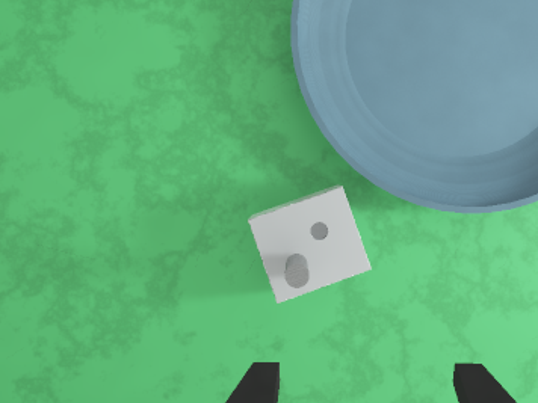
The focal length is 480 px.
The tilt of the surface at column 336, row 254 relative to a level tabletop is 0°.
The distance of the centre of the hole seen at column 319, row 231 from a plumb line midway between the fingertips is 1.5 centimeters.
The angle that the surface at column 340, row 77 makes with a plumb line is 68°.
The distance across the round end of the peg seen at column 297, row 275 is 1.4 centimeters.
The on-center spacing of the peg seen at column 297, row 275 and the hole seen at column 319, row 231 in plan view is 2.5 centimeters.
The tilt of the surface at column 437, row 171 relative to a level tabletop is 24°.
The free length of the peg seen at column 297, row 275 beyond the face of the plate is 3.2 centimeters.
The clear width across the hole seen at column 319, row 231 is 1.1 centimeters.
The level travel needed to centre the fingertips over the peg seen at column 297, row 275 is 1.8 centimeters.
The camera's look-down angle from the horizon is 85°.
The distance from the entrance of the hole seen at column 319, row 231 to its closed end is 0.6 centimeters.
